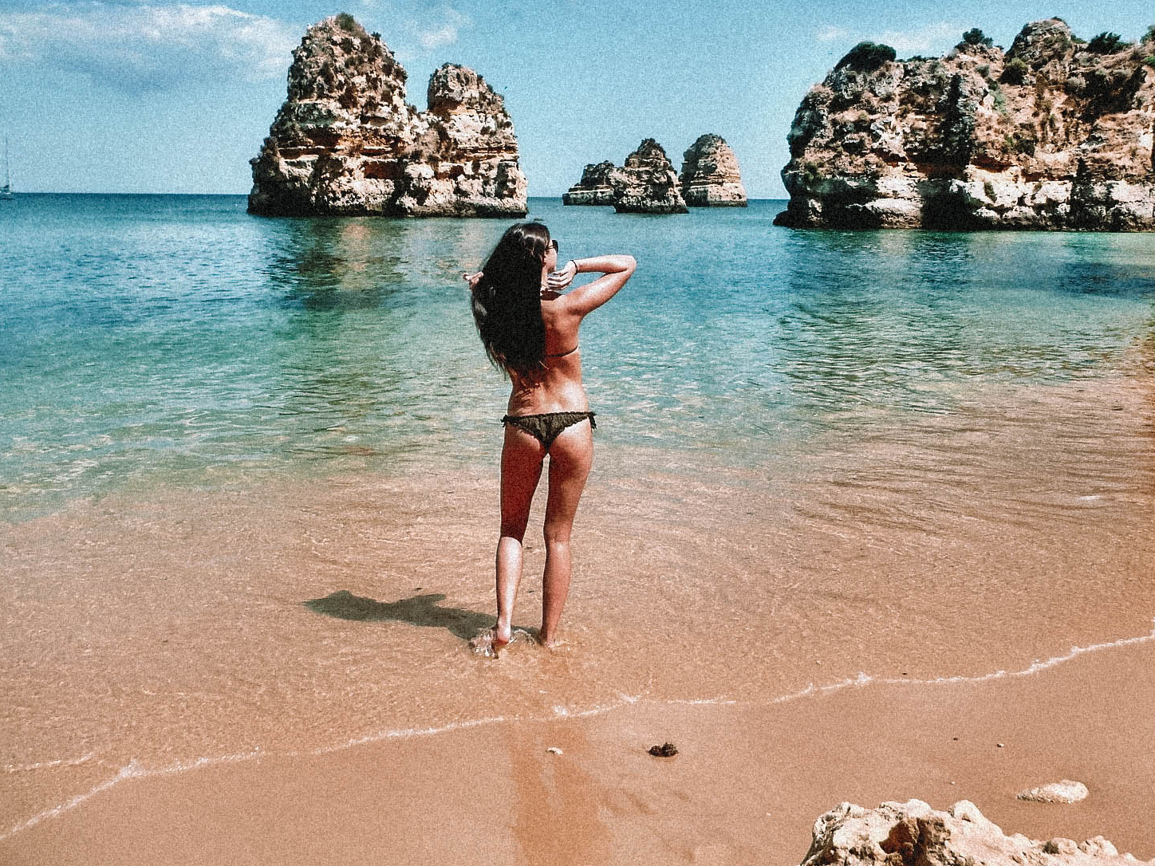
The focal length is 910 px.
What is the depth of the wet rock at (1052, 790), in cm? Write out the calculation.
Edges: (1016, 794), (1088, 794)
Physical size ≈ 24.1 cm
Size in pixels = 1088 - 1016 = 72 px
Depth = focal length · physical size / size in pixels = 910 · 24.1 / 72 = 304.6 cm
